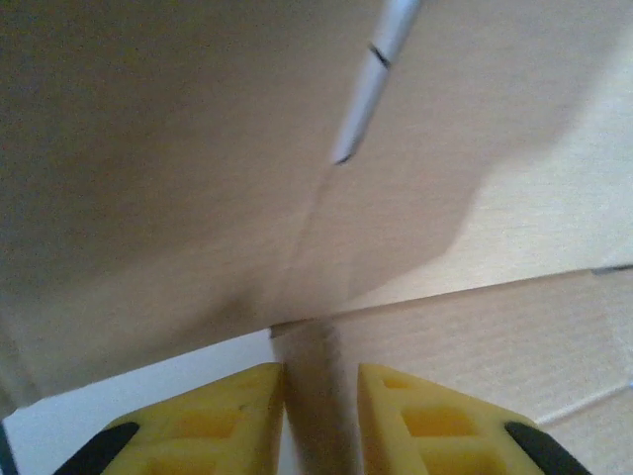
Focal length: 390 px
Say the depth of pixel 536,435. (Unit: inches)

around 2.4 inches

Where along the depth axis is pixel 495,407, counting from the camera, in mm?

around 69 millimeters

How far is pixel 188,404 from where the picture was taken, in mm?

around 71 millimeters

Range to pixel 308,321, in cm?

around 10.8 centimeters

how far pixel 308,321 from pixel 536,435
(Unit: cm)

around 6.0 centimeters

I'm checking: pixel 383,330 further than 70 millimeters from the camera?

yep

